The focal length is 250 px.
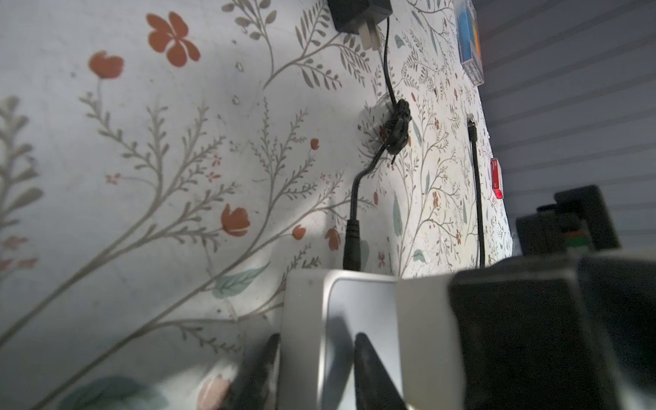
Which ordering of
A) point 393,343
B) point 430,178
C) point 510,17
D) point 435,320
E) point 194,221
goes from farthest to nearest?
1. point 510,17
2. point 430,178
3. point 393,343
4. point 194,221
5. point 435,320

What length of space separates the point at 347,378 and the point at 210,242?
0.07 metres

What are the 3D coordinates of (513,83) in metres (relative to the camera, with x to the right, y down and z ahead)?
(0.385, -0.237, 0.540)

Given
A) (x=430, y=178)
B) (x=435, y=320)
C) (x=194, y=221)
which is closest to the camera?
(x=435, y=320)

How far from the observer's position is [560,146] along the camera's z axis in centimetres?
54.5

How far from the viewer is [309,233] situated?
120 millimetres

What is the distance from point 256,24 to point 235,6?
1.0cm

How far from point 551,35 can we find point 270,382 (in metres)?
0.69

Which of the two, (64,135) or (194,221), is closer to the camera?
(64,135)

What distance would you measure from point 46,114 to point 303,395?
0.340ft

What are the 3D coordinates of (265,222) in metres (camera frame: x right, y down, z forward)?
(-0.026, 0.007, 0.102)

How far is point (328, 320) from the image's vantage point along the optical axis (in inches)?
3.55

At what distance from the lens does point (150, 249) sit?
7.1 centimetres

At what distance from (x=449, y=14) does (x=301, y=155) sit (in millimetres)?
455

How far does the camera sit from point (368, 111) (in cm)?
17.7

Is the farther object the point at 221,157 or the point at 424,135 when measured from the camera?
the point at 424,135

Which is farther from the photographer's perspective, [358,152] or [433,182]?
[433,182]

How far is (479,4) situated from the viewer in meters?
0.52

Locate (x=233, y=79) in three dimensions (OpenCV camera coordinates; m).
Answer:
(-0.038, -0.046, 0.098)

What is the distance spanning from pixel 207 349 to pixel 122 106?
73mm

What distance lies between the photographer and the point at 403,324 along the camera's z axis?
2.72 inches

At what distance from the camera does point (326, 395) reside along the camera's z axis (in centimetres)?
8.5

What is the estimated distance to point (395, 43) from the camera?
0.23m
